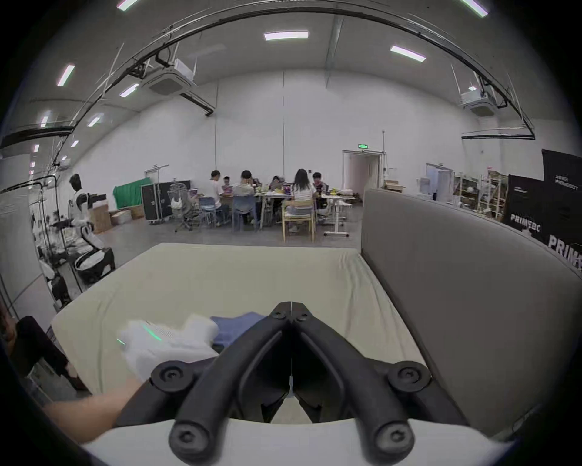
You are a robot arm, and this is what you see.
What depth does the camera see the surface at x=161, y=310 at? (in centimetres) Approximately 64.5 cm.
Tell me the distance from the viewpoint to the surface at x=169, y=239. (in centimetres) Approximately 318.5 cm.
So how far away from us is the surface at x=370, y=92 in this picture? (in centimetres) Approximately 457.3 cm.
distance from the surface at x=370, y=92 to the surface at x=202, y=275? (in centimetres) Approximately 745.2 cm.
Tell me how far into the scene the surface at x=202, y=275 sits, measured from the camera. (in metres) Approximately 1.003 m.
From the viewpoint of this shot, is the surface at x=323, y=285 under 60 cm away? No.
